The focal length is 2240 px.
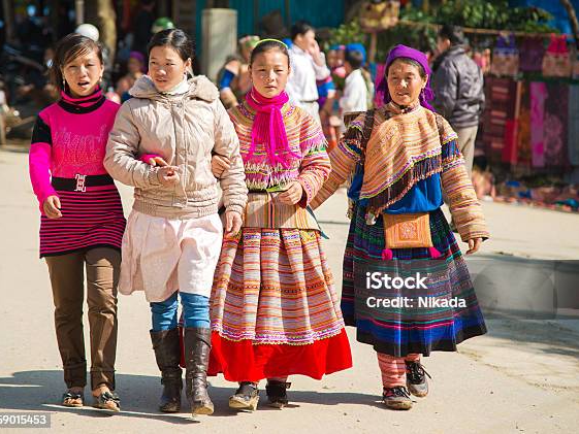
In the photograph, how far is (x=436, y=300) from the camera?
34.6 feet

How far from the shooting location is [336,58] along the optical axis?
2881 centimetres

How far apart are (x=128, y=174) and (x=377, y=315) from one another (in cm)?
163

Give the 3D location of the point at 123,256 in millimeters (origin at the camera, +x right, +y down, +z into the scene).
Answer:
(-734, 173, 9917)

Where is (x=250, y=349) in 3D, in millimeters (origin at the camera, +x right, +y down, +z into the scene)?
(-175, 594, 10016)

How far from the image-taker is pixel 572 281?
673 inches

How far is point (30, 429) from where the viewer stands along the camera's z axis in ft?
30.6

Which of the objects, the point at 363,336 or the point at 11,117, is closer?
the point at 363,336

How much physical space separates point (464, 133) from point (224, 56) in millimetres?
13311

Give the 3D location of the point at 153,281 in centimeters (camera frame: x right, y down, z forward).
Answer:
(-59, 28, 980)

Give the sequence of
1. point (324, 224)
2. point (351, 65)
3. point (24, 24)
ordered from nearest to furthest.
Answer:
point (324, 224) → point (351, 65) → point (24, 24)

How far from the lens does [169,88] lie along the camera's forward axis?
386 inches

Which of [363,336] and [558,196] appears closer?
[363,336]

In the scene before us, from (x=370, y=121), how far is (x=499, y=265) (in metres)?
7.19

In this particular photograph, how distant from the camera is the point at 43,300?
14060 mm

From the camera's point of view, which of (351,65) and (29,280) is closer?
(29,280)

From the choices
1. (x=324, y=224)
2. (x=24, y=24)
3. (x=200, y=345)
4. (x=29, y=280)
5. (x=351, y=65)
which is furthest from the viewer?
(x=24, y=24)

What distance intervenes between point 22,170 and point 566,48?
259 inches

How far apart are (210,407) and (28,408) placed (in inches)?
35.3

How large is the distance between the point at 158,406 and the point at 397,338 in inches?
46.4

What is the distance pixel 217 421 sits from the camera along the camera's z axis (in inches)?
386

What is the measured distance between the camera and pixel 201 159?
981 cm

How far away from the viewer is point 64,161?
32.4 feet
